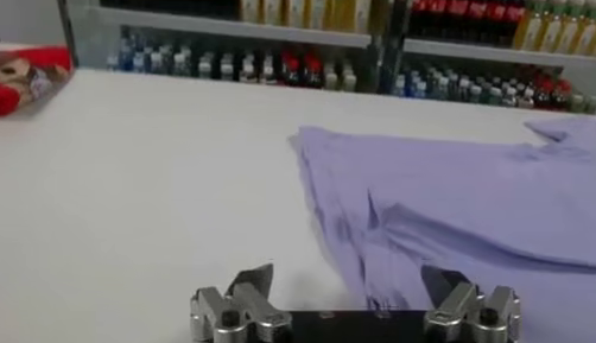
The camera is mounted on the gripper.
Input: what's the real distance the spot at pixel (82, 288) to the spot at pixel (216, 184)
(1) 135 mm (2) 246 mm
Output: (1) 135 mm
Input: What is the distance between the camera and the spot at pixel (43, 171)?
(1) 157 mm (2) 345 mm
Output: (2) 345 mm
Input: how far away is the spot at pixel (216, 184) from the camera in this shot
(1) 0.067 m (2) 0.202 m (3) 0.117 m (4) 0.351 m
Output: (4) 0.351 m
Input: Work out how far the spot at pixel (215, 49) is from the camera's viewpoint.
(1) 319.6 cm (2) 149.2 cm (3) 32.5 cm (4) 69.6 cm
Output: (2) 149.2 cm
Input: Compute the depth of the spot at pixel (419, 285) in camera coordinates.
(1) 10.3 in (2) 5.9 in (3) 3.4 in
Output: (1) 10.3 in
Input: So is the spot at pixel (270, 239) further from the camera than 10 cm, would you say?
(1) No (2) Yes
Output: (2) Yes
